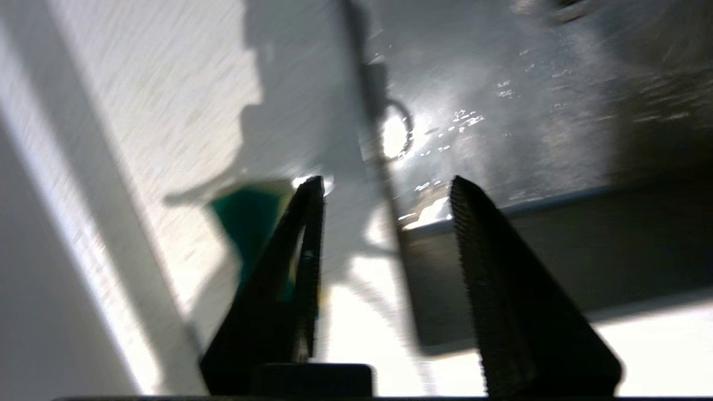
Prompt: What's the distance to point 132,24 from the camera position in inches? Digits only.
Response: 8.1

Prompt: What's the distance to point 659,106 from the camera position in inches? Digits only.
Response: 17.4

Prompt: What's the distance to point 580,293 from the camera position in inches? Digits only.
Response: 12.1

Prompt: What's the distance to point 674,60 from the camera position in inches? Digits only.
Response: 16.9

Prompt: What's the distance to point 587,118 from the camera position in inches? Digits only.
Response: 17.5

Prompt: What's the distance to point 488,60 from the camera position in inches? Digits only.
Response: 16.9

Prompt: Tell me the distance from the camera to point 203,145. [inches] Digits only.
Response: 8.9

